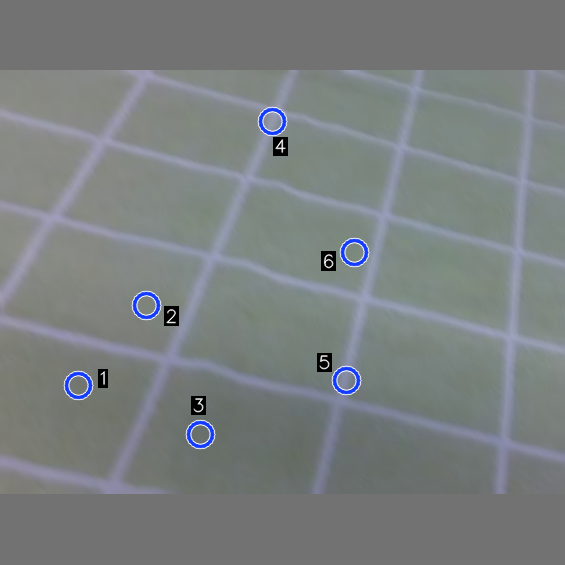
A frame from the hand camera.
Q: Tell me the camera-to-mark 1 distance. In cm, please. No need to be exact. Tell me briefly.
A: The distance between the lens and mark 1 is 23 cm.
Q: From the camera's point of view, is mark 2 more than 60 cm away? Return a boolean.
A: False
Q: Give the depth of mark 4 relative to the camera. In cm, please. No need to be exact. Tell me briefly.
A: The camera is separated from mark 4 by 31 cm.
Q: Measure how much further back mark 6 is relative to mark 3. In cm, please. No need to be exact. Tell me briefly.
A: Along the optical axis, mark 6 is offset behind mark 3 by 5 cm.
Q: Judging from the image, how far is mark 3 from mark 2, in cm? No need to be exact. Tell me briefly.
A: The actual distance between mark 3 and mark 2 is close to 4 cm.
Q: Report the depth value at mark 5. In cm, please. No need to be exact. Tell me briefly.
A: Mark 5 lies at roughly 24 cm from the camera.
